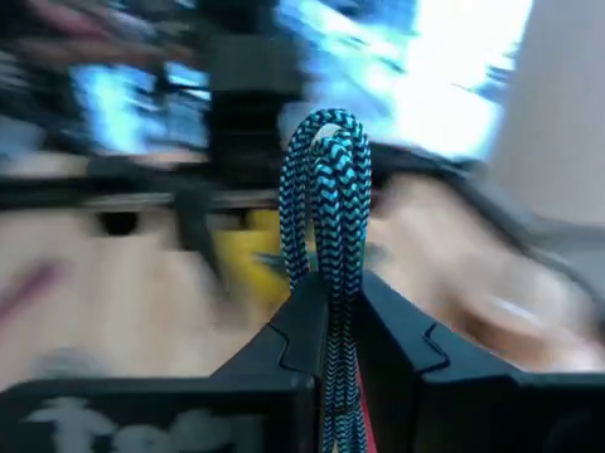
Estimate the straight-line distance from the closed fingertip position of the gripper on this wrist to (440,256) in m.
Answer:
0.48

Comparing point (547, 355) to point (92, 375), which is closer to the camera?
point (92, 375)

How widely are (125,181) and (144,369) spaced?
234 mm

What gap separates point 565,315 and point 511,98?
0.802 ft

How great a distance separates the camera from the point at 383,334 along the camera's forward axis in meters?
0.08

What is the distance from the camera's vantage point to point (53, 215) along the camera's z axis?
594 millimetres

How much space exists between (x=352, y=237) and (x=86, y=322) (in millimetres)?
431

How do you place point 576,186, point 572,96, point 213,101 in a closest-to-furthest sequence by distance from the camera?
point 213,101
point 572,96
point 576,186

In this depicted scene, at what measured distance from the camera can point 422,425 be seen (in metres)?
0.06

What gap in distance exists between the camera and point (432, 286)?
0.50 metres

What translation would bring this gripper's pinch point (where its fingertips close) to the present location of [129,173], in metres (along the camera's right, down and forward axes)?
(-0.104, -0.046, 0.109)

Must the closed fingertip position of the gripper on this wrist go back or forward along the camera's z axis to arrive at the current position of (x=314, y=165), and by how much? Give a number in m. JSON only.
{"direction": "back", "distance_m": 0.021}

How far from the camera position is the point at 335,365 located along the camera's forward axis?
9.8 cm

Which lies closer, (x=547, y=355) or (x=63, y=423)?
(x=63, y=423)

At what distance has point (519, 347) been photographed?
0.41 metres

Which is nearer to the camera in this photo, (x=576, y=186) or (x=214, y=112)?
(x=214, y=112)

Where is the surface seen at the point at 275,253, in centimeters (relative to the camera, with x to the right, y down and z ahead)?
(-3.3, 3.3, 50.6)

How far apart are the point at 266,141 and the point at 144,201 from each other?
77mm

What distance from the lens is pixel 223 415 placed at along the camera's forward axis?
36 millimetres

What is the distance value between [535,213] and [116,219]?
0.32 m

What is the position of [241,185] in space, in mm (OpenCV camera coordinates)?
(-35, -24, 237)

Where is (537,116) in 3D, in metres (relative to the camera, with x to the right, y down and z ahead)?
(0.178, -0.084, 0.306)

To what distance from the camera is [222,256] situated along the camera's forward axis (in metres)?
0.21

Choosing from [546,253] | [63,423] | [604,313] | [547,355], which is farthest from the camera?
[546,253]

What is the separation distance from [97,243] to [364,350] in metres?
0.54

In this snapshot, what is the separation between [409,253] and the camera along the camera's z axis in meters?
0.56

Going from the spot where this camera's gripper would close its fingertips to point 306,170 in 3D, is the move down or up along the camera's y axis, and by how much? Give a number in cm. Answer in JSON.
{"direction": "up", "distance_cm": 3.0}
